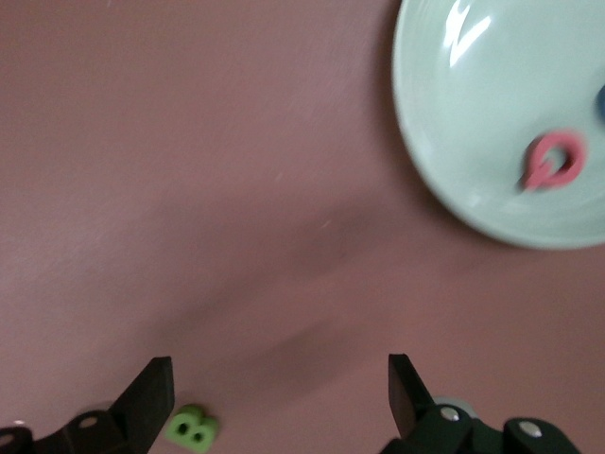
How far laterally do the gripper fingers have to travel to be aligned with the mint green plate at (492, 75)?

I'd say 11.9 cm right.

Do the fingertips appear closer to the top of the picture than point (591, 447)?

Yes.

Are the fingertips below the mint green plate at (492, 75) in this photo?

Yes.

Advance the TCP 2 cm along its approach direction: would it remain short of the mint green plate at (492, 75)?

yes

